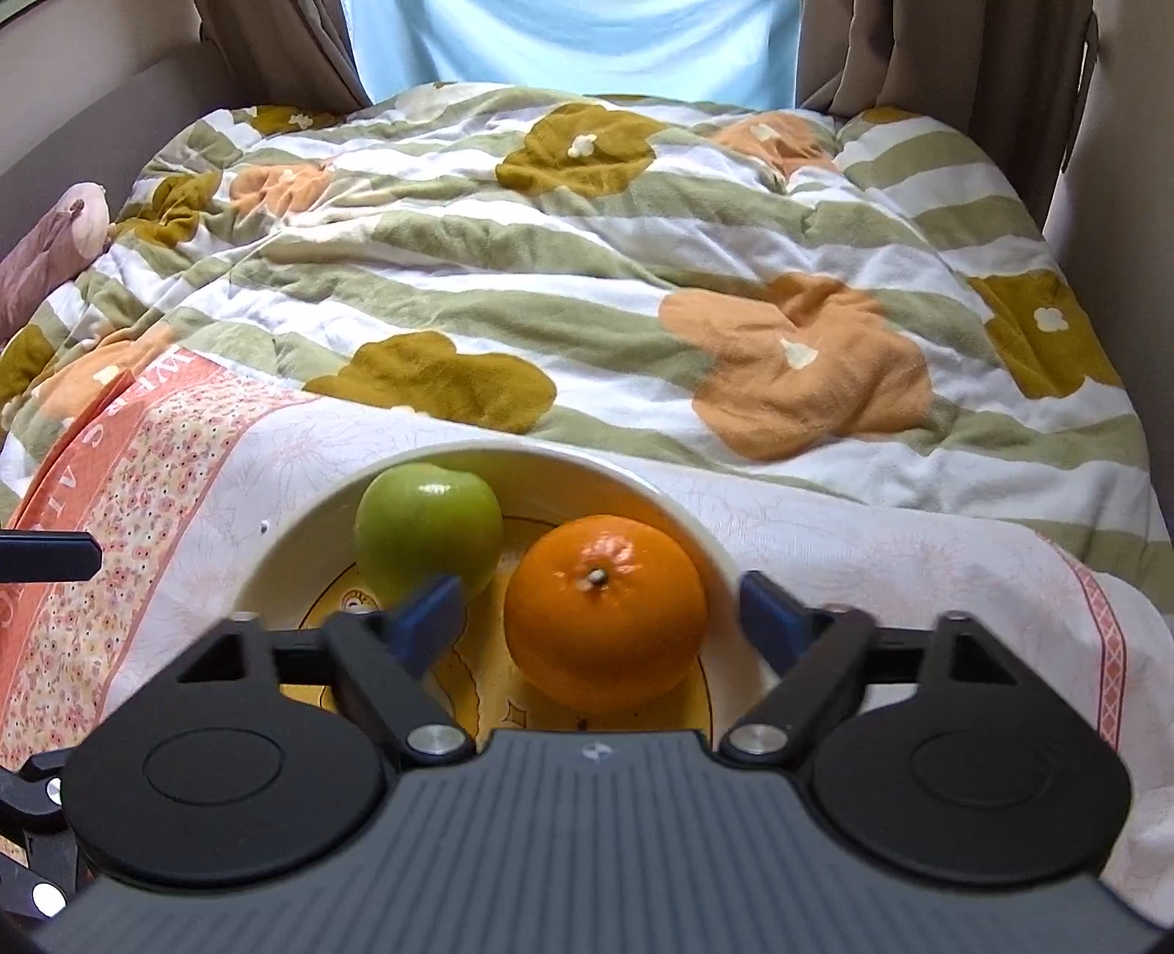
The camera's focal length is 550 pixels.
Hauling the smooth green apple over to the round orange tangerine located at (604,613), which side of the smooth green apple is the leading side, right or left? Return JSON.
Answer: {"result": "right"}
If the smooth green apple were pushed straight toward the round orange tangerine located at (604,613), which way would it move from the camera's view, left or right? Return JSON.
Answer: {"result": "right"}
